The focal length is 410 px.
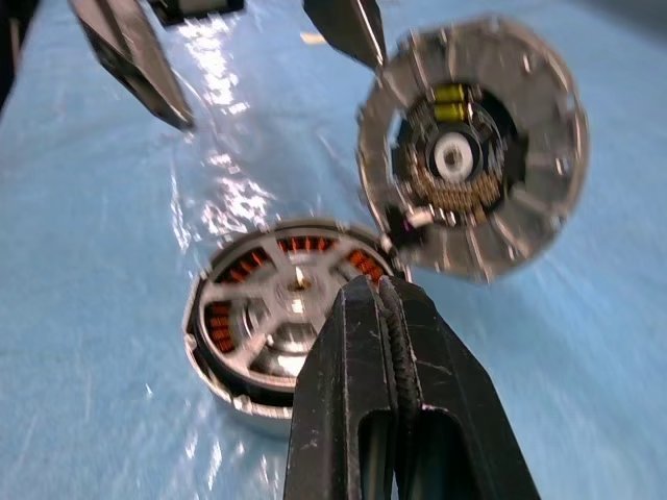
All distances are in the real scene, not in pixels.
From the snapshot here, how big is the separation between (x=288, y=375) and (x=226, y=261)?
60mm

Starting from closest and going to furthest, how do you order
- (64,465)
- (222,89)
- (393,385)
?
(393,385), (64,465), (222,89)

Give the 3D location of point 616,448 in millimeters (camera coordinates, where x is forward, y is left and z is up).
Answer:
(149, -106, -73)

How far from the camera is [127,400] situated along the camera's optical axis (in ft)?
0.571

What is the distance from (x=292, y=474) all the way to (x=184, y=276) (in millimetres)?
177

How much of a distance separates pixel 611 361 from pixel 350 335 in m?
0.154

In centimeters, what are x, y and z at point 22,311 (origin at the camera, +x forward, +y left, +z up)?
(20.8, 15.8, -3.1)

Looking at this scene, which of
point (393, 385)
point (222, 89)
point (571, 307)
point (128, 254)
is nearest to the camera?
point (393, 385)

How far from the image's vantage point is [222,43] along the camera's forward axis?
40.6 cm

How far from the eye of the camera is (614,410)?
0.157m

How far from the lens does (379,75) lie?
0.505 feet

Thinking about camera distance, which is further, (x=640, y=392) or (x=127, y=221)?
(x=127, y=221)

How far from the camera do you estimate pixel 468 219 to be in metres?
0.144

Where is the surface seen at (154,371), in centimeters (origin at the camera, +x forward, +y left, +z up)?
(18.2, 7.8, -5.4)

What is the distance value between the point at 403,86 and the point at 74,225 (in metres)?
0.213

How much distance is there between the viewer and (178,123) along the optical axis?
109mm

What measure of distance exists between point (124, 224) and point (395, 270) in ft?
0.555

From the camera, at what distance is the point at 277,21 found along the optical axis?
433mm

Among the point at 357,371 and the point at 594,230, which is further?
the point at 594,230

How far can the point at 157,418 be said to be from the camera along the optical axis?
0.169 metres

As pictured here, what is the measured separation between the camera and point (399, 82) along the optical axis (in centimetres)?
15.1

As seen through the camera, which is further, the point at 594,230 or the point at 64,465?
the point at 594,230

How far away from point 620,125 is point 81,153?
1.248 feet
